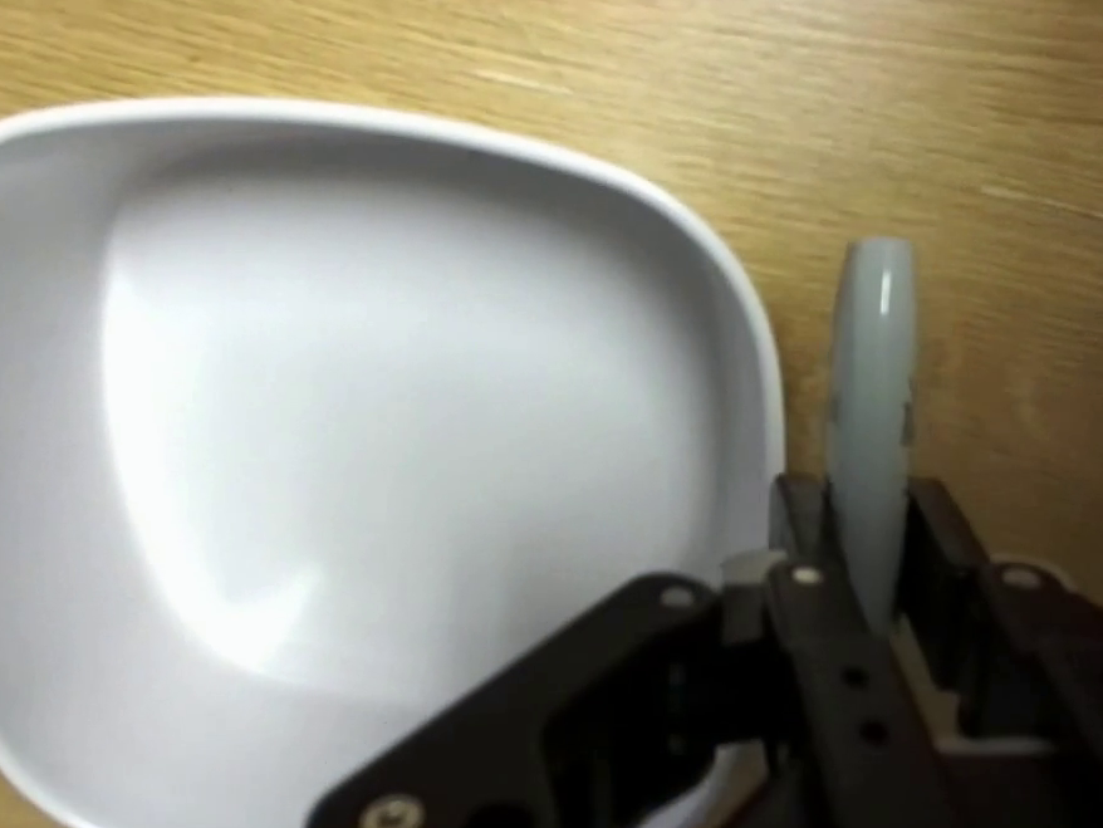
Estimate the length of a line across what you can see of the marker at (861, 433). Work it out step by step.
Real size: about 1.3 cm
Endpoints: (828, 431), (907, 436)
Apparent size = sqrt((907 - 828)^2 + (436 - 431)^2) = 79 px
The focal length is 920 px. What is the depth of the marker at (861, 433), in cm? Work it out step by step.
Depth = focal length * real size / apparent size = 920 * 1.3 / 79 = 15.1 cm
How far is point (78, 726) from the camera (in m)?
0.22
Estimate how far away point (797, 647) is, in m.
0.10
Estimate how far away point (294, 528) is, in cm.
25.4
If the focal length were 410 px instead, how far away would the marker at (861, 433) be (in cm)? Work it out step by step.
Depth = focal length * real size / apparent size = 410 * 1.3 / 79 = 6.7 cm
